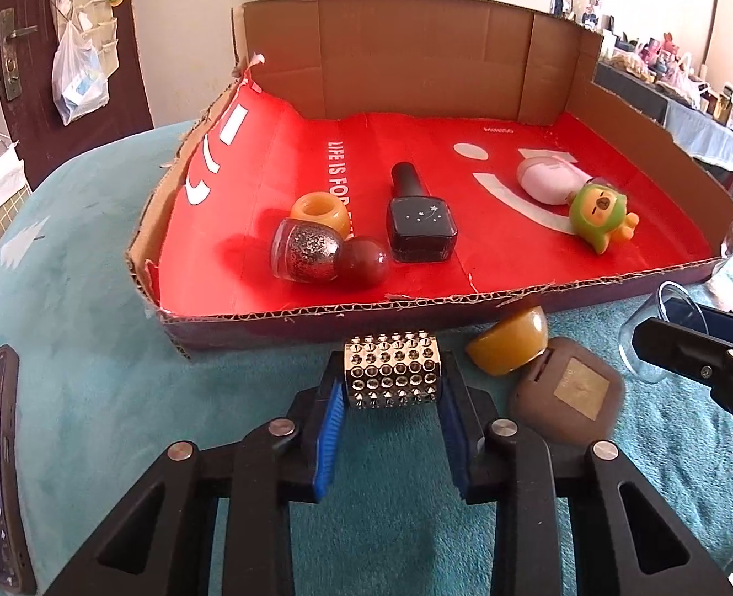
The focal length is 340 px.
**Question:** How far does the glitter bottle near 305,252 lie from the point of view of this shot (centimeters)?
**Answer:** Looks like 15.5cm.

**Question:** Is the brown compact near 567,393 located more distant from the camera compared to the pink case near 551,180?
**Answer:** nope

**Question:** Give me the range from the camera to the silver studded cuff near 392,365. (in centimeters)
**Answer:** Around 10.1cm.

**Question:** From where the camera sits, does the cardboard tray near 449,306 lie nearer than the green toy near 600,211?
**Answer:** yep

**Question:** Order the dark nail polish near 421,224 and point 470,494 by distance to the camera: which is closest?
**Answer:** Point 470,494 is in front.

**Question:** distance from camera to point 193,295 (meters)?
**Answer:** Around 0.137m.

